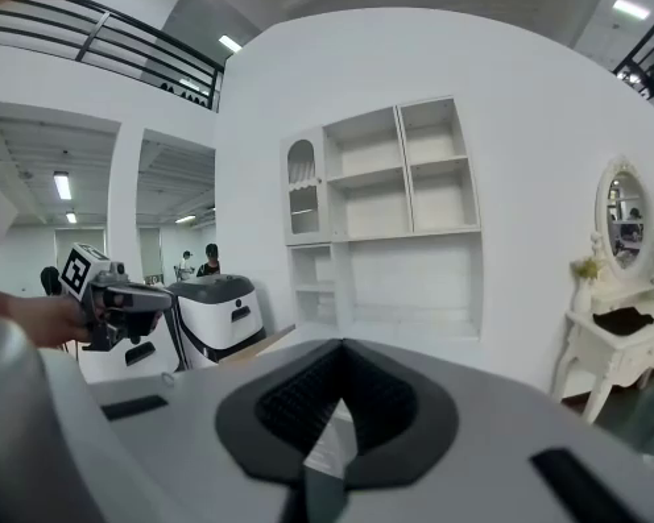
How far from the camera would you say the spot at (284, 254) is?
Depth: 1443mm.

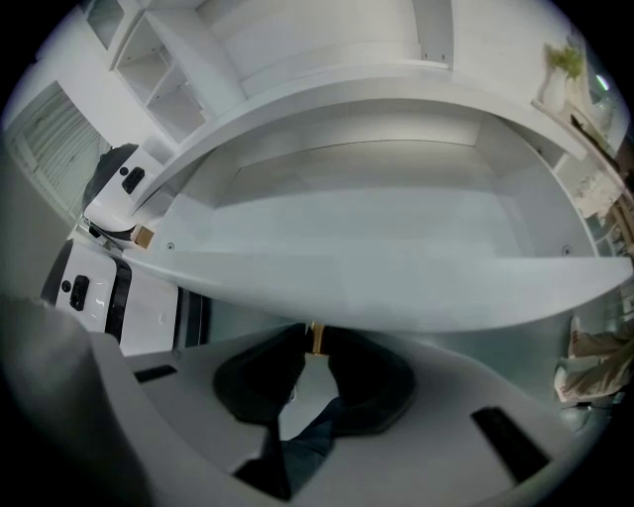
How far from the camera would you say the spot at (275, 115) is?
Depth: 91mm.

